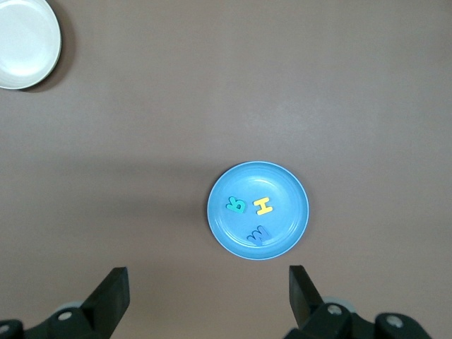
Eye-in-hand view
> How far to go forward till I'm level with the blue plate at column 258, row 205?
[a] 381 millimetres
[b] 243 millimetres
[a]
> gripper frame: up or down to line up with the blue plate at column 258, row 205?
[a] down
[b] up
[a]
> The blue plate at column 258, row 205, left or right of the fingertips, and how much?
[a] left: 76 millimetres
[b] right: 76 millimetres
[b]
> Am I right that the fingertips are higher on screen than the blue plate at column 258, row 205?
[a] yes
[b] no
[b]
